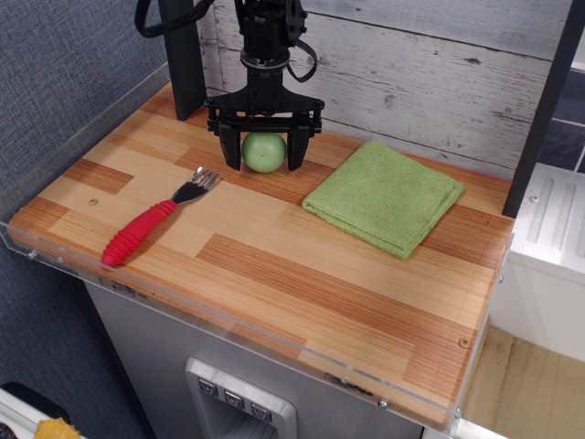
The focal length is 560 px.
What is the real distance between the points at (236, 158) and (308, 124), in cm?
7.3
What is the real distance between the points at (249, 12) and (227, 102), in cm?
8.1
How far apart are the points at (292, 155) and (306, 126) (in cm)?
3.3
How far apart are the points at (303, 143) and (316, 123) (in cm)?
2.1
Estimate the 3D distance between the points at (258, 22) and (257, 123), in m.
0.10
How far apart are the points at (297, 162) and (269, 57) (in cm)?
10.8
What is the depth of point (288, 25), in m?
0.41
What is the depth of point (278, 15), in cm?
42.1
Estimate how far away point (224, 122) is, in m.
0.48
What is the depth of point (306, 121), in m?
0.48
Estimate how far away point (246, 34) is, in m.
0.43
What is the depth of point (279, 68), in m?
0.43
